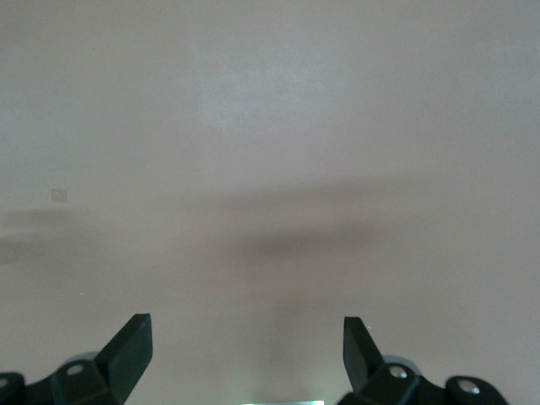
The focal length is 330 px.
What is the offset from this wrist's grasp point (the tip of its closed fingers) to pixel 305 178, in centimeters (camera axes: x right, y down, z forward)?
(6.8, -10.4, 40.5)

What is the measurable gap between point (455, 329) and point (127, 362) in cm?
66.6

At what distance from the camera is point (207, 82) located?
0.54m

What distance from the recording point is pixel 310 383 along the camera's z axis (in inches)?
25.87

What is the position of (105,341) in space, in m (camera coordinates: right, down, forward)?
(-0.333, 0.276, 0.649)

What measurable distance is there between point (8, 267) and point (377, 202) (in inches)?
27.77

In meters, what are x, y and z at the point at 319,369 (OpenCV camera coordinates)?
(0.094, 0.331, 0.649)

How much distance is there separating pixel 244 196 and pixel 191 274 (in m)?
0.18

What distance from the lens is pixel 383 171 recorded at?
0.56m

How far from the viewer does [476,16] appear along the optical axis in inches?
19.95

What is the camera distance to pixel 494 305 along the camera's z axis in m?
0.61

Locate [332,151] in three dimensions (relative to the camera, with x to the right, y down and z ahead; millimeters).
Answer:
(102, -89, 558)

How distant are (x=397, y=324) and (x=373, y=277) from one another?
0.363 feet

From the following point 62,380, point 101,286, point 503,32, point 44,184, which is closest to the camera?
point 62,380

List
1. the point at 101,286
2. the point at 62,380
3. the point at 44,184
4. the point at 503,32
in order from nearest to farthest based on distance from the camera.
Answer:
the point at 62,380
the point at 503,32
the point at 44,184
the point at 101,286

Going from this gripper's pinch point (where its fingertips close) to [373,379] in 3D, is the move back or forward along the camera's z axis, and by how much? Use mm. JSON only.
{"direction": "back", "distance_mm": 58}

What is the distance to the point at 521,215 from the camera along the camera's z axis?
571 mm

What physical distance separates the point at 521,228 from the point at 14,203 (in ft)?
3.01

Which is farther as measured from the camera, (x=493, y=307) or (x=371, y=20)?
(x=493, y=307)

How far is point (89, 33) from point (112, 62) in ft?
0.19

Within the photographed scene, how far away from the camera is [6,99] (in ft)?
1.82

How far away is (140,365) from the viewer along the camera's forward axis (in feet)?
0.45

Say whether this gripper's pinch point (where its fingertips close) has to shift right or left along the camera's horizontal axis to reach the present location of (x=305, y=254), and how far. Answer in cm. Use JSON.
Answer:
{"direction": "right", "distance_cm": 7.1}

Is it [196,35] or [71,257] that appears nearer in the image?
[196,35]

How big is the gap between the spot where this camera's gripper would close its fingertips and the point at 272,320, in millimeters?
493

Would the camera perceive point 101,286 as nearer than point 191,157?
No

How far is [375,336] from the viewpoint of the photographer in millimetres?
629
